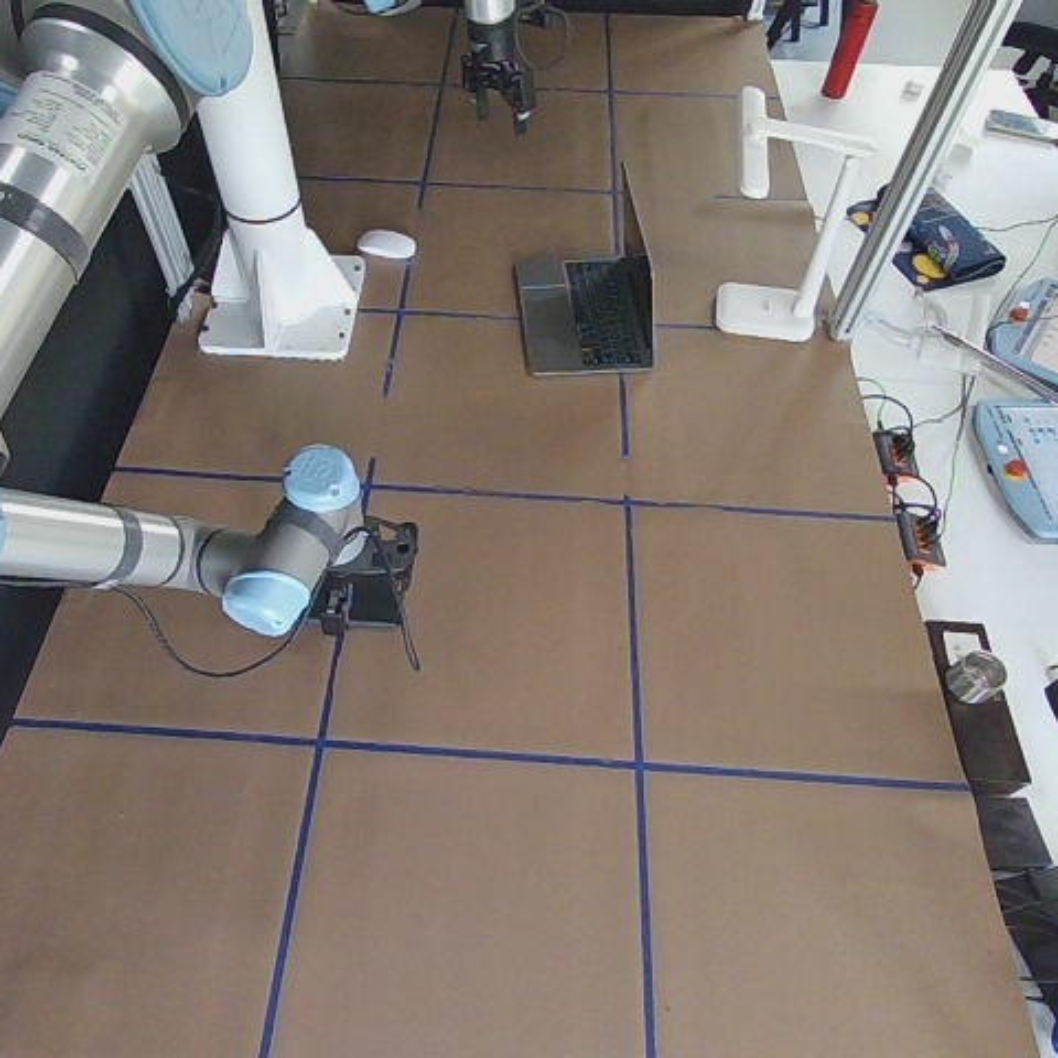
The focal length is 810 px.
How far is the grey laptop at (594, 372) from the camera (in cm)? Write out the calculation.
Opposite edges: (534, 375), (653, 369)
Physical size: about 20.5 cm
Size in the image = sqrt((653 - 534)^2 + (375 - 369)^2) = 119 px
Depth = focal length * physical size / size in the image = 810 * 20.5 / 119 = 139.5 cm
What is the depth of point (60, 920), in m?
0.91
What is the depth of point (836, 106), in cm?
208.9
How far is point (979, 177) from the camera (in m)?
1.91
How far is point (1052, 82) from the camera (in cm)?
334.2
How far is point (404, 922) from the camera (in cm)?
90.8
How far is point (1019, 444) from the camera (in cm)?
140.1
